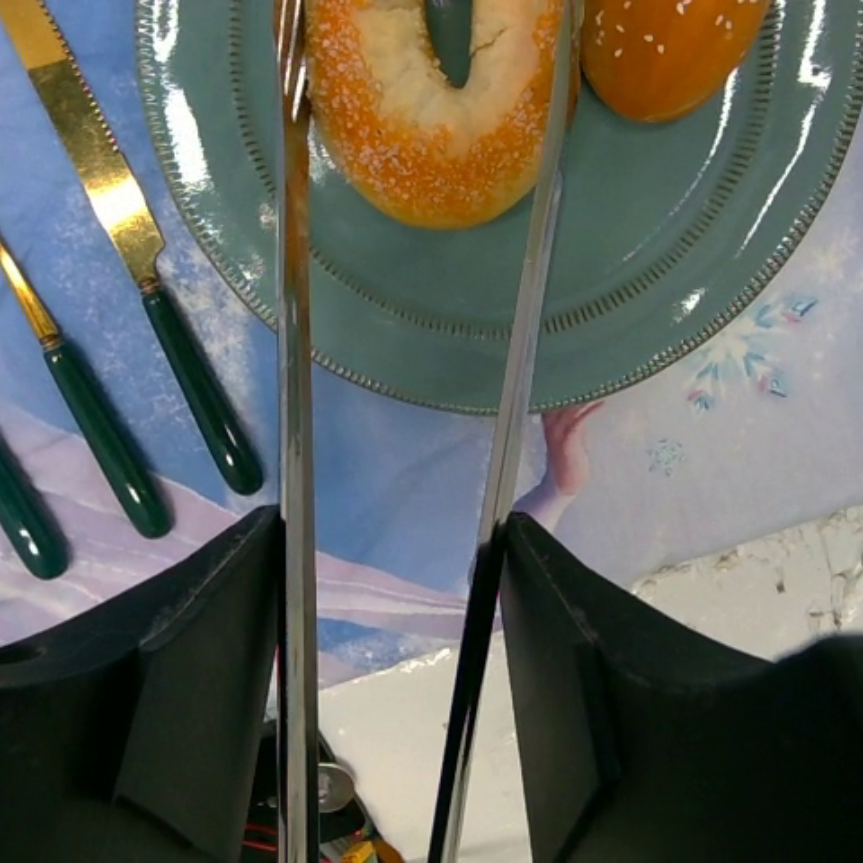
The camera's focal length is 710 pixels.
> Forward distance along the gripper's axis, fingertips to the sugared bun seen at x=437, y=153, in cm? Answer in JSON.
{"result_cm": 9.3}
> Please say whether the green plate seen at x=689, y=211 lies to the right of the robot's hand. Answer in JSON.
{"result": true}
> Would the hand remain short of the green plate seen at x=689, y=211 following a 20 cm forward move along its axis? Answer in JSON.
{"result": false}
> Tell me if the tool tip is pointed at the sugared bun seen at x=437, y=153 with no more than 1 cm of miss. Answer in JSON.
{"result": false}
